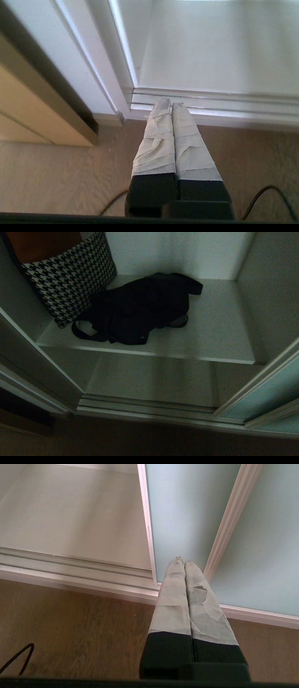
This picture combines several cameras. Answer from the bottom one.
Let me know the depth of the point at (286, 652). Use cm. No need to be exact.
The camera is 66 cm from the point at (286, 652).
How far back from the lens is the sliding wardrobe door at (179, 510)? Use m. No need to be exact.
The sliding wardrobe door at (179, 510) sits about 0.36 m away.
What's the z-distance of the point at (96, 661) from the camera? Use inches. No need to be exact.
27 in from the camera.
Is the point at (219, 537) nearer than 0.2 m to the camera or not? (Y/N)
N
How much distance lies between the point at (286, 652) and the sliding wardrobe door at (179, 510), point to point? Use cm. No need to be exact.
About 65 cm, straight-line.
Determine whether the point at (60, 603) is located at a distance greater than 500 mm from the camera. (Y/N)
Y
